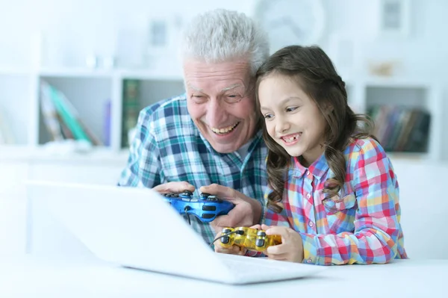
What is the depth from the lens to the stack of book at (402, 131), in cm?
387.3
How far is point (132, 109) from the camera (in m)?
3.730
